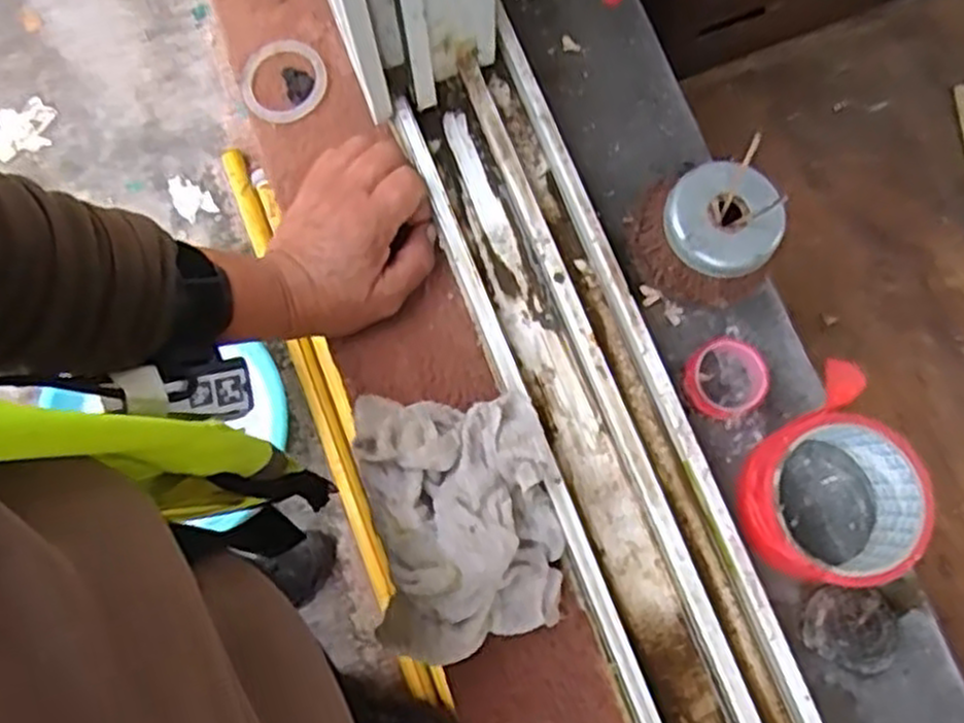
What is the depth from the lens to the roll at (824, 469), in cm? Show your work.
Edges: (836, 359), (836, 586)
True size parallel to the image plane ≈ 12.7 cm
Apparent size = 586 − 359 = 227 px
Focal length ≈ 810 px
Depth = focal length × true size ÷ apparent size = 810 × 12.7 ÷ 227 = 45.3 cm
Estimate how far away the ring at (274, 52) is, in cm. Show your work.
Edges: (239, 81), (327, 81)
True size parallel to the image plane ≈ 5.8 cm
Apparent size = 327 − 239 = 88 px
Depth = focal length × true size ÷ apparent size = 810 × 5.8 ÷ 88 = 53.4 cm
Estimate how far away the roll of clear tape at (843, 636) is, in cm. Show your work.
Edges: (800, 632), (899, 632)
True size parallel to the image plane ≈ 5.5 cm
Apparent size = 899 − 800 = 99 px
Depth = focal length × true size ÷ apparent size = 810 × 5.5 ÷ 99 = 45.0 cm
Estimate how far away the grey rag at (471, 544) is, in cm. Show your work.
Edges: (450, 406), (450, 665)
True size parallel to the image plane ≈ 13.9 cm
Apparent size = 665 − 406 = 259 px
Depth = focal length × true size ÷ apparent size = 810 × 13.9 ÷ 259 = 43.5 cm
